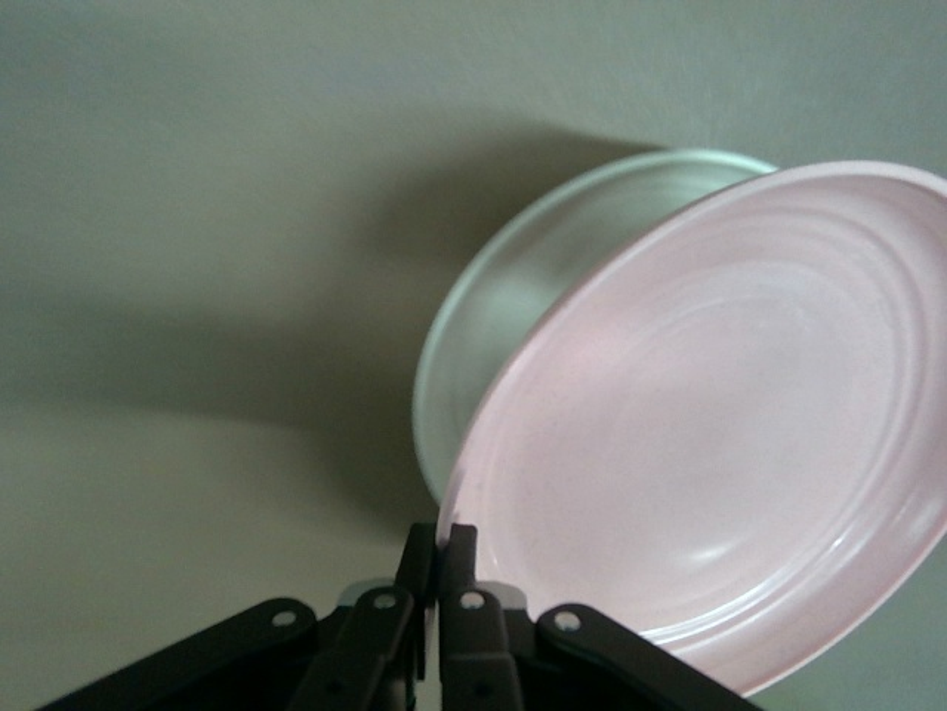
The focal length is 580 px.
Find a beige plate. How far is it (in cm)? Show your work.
Pixel: (592, 237)
Endpoints: (412, 422), (687, 150)
Span in pixels = √((687 − 412)² + (422 − 150)²) = 387 px
Real span ≈ 15.3 cm
Depth = focal length × real span / span in pixels = 580 × 15.3 / 387 = 22.9 cm
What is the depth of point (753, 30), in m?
0.205
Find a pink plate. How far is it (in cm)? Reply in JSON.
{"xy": [725, 430], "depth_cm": 18.5}
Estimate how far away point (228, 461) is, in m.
0.242
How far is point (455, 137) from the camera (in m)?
0.203
